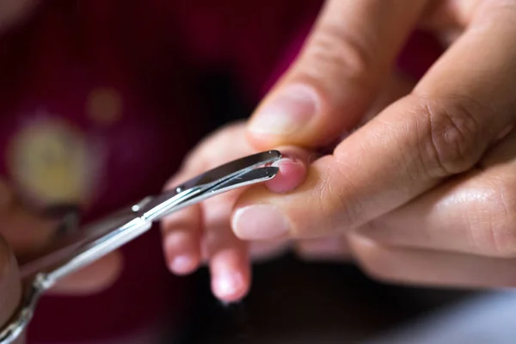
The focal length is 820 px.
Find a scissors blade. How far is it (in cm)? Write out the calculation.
Location: (142, 218)
Edge pixels: (23, 274), (279, 153)
Size in the image = √((279 − 23)² + (274 − 153)²) = 283 px
Physical size ≈ 5.6 cm
Distance = focal length × physical size ÷ size in the image = 820 × 5.6 ÷ 283 = 16.2 cm
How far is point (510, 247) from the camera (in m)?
0.16
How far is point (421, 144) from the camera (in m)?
0.16
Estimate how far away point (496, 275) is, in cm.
19.0
